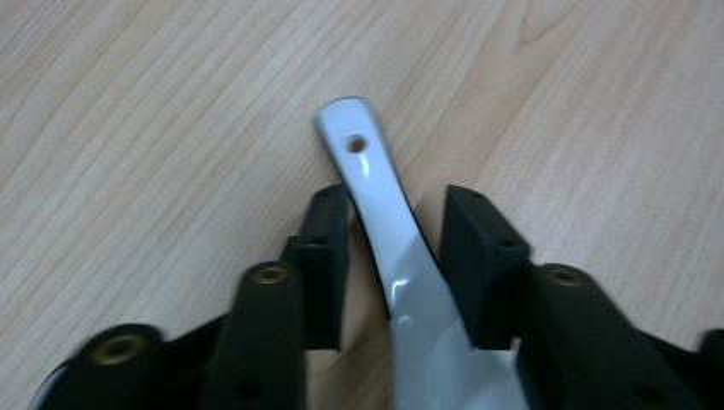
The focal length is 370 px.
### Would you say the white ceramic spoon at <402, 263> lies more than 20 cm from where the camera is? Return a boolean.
false

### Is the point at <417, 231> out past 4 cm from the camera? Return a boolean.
true

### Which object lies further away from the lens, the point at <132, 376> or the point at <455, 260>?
the point at <455, 260>

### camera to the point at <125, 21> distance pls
13.1 cm

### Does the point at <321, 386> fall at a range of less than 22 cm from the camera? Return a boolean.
true

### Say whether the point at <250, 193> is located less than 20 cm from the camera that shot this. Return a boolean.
true

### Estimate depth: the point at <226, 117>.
12.2 cm

